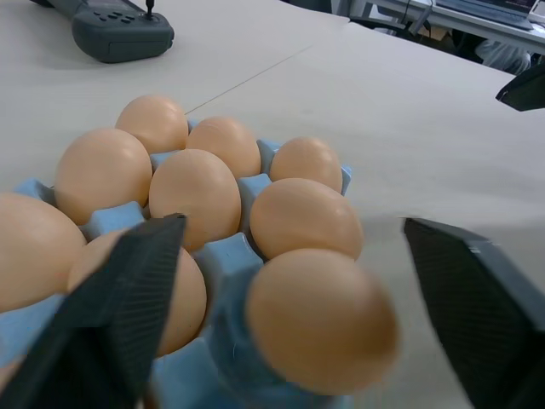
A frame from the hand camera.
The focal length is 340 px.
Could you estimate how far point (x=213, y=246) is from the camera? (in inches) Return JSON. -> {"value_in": 5.1}
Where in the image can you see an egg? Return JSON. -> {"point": [319, 317]}
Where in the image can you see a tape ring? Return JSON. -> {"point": null}
